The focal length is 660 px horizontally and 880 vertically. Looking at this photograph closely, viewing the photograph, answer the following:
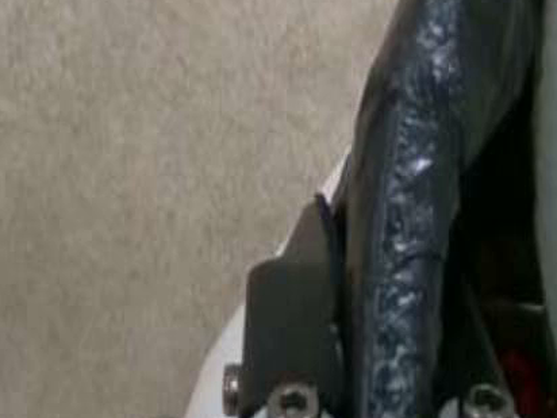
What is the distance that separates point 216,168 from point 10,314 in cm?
18.9

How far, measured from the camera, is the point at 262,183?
582 millimetres

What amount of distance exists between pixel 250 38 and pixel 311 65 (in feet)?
0.208

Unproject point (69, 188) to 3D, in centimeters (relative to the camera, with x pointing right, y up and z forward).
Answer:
(-15.8, 1.2, 50.6)

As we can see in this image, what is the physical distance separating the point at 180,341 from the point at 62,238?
0.104m

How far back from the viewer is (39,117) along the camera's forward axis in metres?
0.512

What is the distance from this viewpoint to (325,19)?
2.189 feet

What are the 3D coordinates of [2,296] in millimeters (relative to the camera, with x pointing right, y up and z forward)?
(-192, -46, 463)

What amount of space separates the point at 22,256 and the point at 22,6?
157 mm

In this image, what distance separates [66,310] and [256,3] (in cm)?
28.5

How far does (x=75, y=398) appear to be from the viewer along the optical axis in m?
0.463

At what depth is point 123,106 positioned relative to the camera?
0.545m

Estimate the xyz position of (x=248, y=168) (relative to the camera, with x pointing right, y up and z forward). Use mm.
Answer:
(-26, 26, 580)

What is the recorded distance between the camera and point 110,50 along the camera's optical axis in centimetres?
55.4

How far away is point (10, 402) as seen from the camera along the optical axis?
445mm

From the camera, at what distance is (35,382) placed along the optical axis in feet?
1.495

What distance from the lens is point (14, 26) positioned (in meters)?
0.525

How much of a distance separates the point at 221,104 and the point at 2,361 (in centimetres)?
24.2
